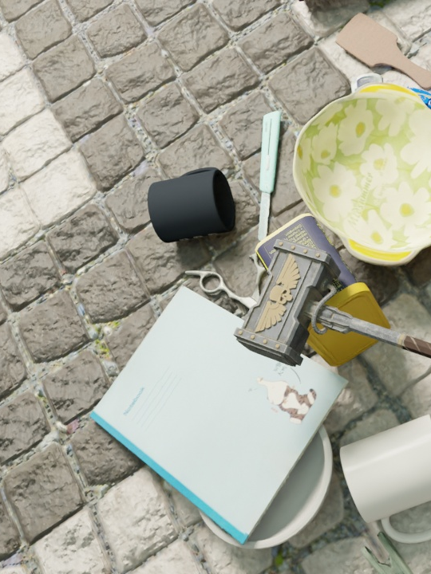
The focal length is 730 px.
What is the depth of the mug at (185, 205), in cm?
84.4
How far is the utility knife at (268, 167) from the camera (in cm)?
85.7
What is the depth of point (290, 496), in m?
0.704
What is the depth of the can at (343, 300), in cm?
72.9
